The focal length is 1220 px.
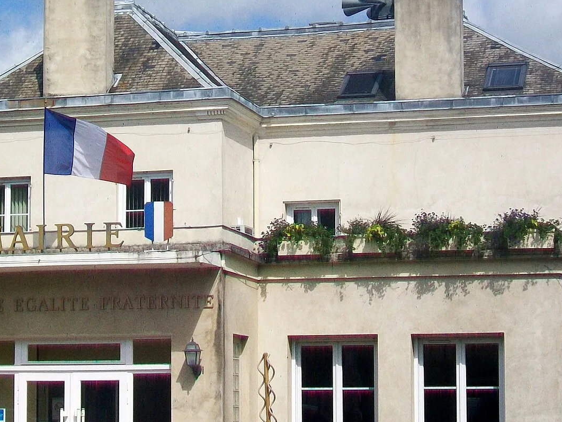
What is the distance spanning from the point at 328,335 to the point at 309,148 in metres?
4.26

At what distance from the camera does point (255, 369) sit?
1686cm

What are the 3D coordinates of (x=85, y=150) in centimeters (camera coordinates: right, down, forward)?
(-256, -79, 1593)

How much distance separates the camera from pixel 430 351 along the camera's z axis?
16592 millimetres

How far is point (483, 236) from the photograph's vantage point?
1623cm

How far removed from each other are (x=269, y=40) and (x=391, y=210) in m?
5.28

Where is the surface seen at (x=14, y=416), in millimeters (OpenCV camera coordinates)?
(-3557, 2746, 16040)

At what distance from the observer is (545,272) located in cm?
1609

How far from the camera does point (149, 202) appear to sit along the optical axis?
16.7 metres

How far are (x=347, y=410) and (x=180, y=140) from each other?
184 inches

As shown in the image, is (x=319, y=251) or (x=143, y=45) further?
(x=143, y=45)

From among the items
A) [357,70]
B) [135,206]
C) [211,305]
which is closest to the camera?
[211,305]

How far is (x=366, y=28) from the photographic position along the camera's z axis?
75.6 feet

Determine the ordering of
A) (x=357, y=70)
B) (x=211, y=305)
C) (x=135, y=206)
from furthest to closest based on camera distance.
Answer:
1. (x=357, y=70)
2. (x=135, y=206)
3. (x=211, y=305)

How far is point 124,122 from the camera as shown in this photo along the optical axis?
18433 millimetres

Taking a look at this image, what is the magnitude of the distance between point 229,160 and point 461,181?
3.95 m

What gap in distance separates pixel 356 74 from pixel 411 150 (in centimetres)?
214

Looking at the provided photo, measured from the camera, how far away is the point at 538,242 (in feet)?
52.9

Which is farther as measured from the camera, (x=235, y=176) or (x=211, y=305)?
(x=235, y=176)

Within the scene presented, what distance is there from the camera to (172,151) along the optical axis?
1814 cm

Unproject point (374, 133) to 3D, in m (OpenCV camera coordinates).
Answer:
(1.50, -1.24, 20.00)

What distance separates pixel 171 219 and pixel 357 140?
5.28 m

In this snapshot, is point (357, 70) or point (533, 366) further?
point (357, 70)
